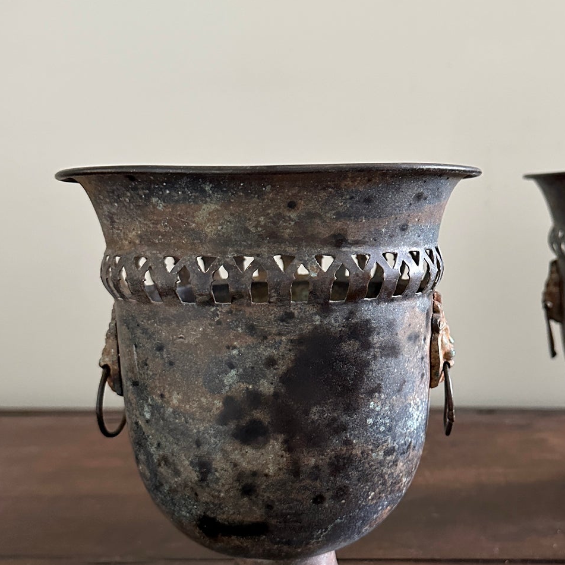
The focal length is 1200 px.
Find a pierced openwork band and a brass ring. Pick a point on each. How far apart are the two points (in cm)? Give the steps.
Pierced openwork band: at (271, 275), depth ≈ 43.2 cm
Brass ring: at (100, 406), depth ≈ 53.0 cm
Difference across the image ≈ 10.2 cm
Depth difference = 53.0 - 43.2 = 9.8 cm
Total distance = √(difference across the image² + depth difference²) = √(10.2² + 9.8²) = 14.1 cm
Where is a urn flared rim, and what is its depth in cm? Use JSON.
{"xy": [267, 171], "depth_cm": 41.7}
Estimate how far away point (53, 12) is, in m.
0.77
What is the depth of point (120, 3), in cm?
76.7
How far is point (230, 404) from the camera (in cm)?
44.8
